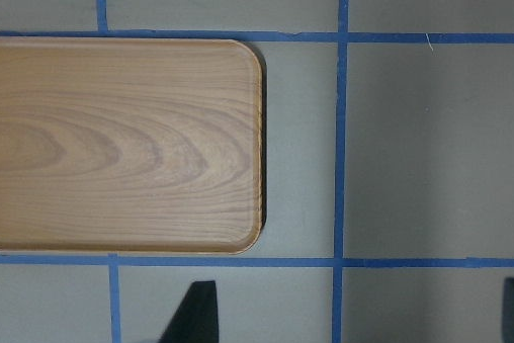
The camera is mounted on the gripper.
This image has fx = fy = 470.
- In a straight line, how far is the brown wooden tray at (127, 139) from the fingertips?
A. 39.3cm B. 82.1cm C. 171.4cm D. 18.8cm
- A
